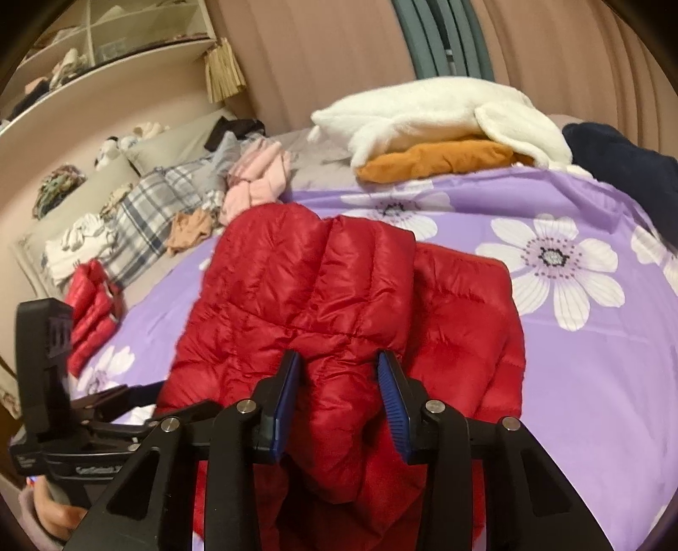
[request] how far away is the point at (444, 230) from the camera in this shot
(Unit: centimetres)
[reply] 38.7 cm
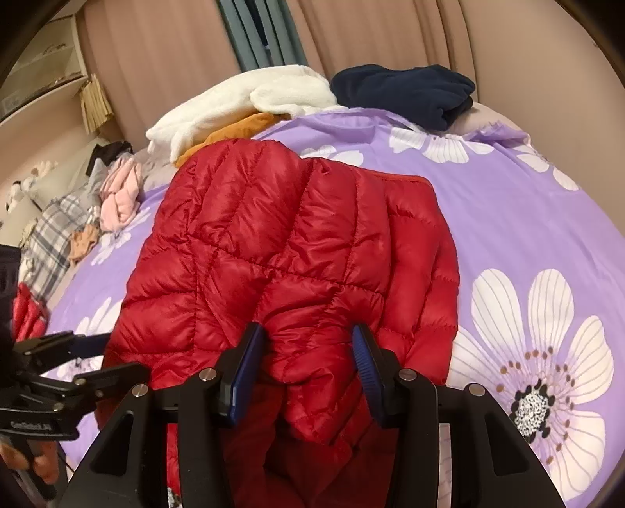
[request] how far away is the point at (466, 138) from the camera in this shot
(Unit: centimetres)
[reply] 33.5 cm
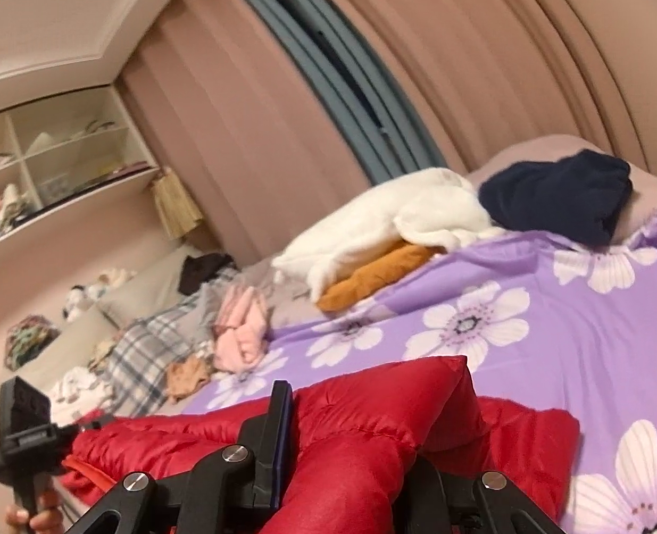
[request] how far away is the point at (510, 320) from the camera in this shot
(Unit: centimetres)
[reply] 43.2 cm
